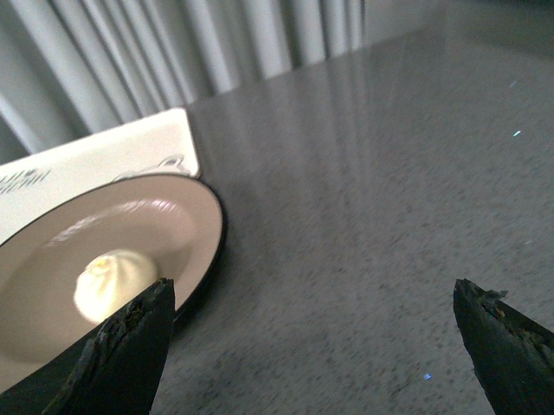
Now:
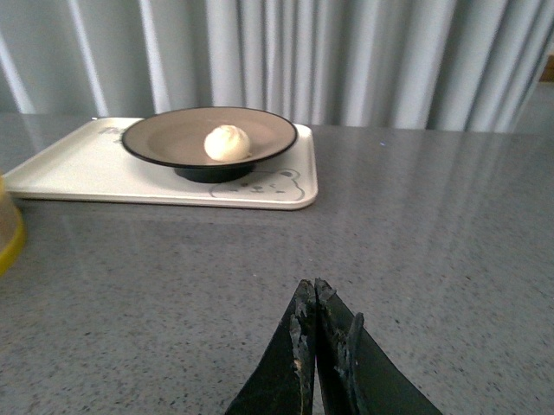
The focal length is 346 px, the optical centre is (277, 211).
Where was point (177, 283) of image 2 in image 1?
hidden
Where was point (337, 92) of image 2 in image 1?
[198, 64]
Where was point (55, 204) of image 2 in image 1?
out of view
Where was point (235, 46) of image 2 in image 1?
[75, 53]
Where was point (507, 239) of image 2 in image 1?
[370, 147]
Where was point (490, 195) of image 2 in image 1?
[353, 113]
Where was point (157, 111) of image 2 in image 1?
[28, 146]
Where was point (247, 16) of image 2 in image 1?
[71, 20]
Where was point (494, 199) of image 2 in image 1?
[357, 115]
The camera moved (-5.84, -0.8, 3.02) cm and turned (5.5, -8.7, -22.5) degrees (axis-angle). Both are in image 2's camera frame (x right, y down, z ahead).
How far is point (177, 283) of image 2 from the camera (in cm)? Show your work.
Same point in image 1: hidden, so can't triangulate
Depth ≈ 28.9 cm
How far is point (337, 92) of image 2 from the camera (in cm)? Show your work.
Same point in image 1: (198, 64)
Lens distortion: small
Without the rotation = (198, 64) rotated by (-5.5, 8.7, 22.5) degrees = (305, 94)
Disparity in x = 305 − 337 = -32 px
Pixels from centre = 305 − 277 = 28 px
Depth = (focal length × move right − pixels from centre × move ahead) / disparity = (346 × (-5.84) − 28 × 3.02) / (-32) = (-2020.64 − 84.56) / (-32) = -2105.2 / (-32) = 65.8 cm
